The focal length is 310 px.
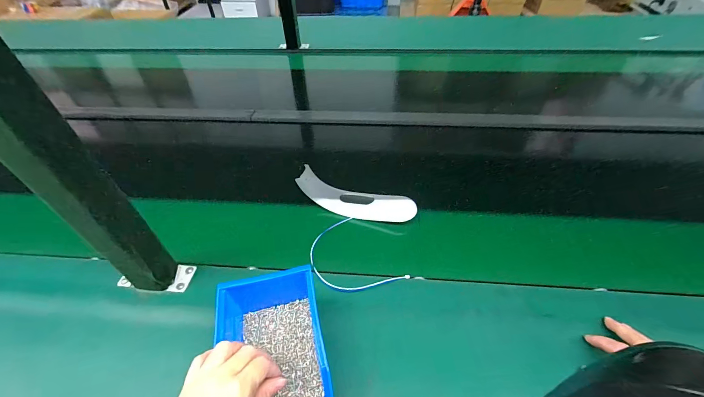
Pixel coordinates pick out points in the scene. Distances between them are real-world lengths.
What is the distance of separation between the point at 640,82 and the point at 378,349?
1746 millimetres

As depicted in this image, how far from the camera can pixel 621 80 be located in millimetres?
1458

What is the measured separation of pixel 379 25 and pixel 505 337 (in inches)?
93.62

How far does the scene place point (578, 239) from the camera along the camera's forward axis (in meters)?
0.681

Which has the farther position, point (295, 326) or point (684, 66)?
point (684, 66)

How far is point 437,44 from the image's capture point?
2.189 meters

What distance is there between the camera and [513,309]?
396mm

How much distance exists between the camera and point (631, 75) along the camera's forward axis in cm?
139.9

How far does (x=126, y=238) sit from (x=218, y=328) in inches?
6.06

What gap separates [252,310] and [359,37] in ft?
7.731

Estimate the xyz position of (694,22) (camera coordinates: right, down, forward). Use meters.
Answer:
(1.201, -0.615, 1.075)

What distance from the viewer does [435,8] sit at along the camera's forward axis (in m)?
2.459

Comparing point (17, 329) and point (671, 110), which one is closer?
point (17, 329)

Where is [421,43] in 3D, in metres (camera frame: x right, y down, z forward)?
(0.503, -1.114, 2.207)

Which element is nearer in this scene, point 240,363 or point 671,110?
point 240,363

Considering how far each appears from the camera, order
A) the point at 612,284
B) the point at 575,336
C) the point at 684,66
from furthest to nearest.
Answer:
the point at 684,66 → the point at 612,284 → the point at 575,336

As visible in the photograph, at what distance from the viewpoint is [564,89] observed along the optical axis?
1.801 metres

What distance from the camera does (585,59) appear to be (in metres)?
1.588

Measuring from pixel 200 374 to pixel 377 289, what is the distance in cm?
24.4

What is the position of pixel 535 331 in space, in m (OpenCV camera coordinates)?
(0.225, 0.162, 0.375)

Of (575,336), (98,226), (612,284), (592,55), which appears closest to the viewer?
(98,226)

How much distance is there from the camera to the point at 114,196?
337mm

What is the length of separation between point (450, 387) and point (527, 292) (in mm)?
172
